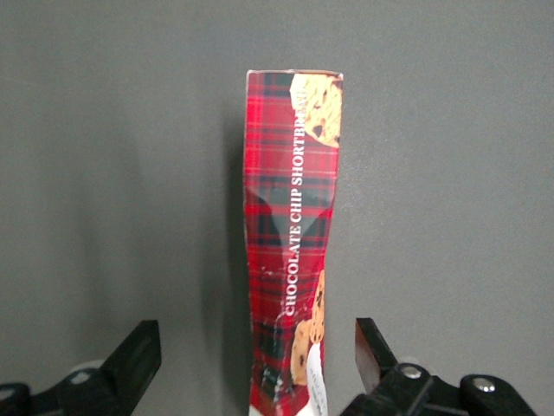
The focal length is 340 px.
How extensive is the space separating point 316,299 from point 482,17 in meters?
0.217

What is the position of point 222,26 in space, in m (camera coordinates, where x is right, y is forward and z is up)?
(-0.037, 0.218, 0.122)

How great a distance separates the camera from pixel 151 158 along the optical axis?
22.0 centimetres

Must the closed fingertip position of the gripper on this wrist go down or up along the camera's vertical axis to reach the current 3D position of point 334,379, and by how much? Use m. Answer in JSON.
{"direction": "down", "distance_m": 0.062}

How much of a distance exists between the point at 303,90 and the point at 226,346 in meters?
0.173

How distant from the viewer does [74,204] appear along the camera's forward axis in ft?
0.720

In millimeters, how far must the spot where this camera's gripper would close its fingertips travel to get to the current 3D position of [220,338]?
76

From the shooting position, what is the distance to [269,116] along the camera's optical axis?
0.137 meters

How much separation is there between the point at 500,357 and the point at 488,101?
0.177 meters

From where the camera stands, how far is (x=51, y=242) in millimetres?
220

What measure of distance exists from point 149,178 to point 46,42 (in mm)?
108

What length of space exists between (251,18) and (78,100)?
125 mm

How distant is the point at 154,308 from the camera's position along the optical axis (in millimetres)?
224

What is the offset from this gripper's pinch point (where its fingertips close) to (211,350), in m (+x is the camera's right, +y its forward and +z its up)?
(-0.034, 0.063, -0.041)

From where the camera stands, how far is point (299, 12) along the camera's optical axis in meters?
0.220

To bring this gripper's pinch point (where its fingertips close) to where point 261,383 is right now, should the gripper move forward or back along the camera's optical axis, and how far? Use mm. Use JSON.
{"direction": "back", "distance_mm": 23}

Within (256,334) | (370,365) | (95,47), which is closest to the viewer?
(370,365)

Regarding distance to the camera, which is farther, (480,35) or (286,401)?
(480,35)

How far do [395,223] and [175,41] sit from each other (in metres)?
0.189

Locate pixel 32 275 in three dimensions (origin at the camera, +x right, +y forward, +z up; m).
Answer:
(-0.163, 0.220, -0.041)

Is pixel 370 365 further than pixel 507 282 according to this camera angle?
No

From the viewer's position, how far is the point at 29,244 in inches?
8.62

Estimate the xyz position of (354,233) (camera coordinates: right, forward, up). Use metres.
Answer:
(0.051, 0.227, -0.014)

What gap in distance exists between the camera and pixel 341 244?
22.7cm

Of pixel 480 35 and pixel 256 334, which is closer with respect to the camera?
pixel 256 334

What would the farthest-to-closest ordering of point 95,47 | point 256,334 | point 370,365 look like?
point 95,47
point 256,334
point 370,365

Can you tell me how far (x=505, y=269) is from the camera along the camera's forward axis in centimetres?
23.2
